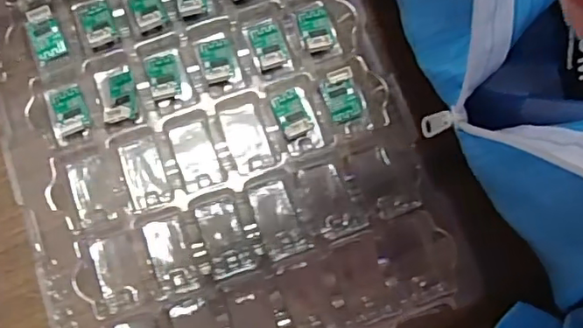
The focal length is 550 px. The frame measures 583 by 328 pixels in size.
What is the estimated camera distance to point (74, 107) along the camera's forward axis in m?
0.292

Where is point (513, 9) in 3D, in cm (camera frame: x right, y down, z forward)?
(8.3, -6.0, 22.6)

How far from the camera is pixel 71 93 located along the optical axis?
0.964 feet

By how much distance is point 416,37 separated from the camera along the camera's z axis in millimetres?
291

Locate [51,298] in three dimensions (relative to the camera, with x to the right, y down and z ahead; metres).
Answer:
(-0.120, 0.067, 0.262)

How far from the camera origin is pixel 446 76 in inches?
10.83

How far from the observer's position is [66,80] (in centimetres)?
29.7

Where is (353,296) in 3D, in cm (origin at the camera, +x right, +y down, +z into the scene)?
(3.0, 6.9, 30.4)

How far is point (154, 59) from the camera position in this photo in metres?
0.306

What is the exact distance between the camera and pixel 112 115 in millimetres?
289

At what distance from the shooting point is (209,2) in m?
0.311

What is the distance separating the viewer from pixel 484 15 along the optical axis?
0.732 feet
